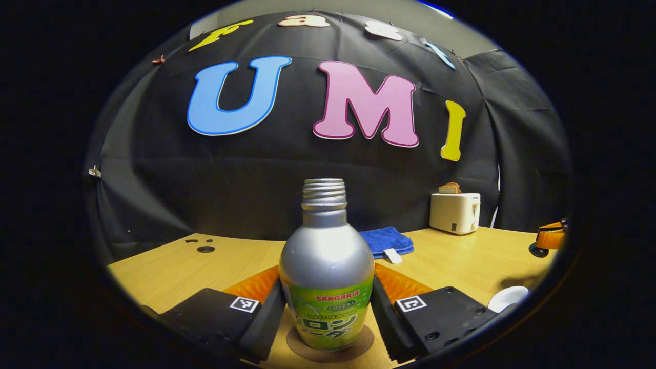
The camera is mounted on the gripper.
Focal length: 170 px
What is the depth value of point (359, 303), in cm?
Approximately 7.8cm.
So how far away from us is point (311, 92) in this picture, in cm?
It's about 40.1cm away.
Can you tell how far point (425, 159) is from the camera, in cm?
Approximately 52.8cm.
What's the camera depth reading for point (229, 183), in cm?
Close to 41.6cm.
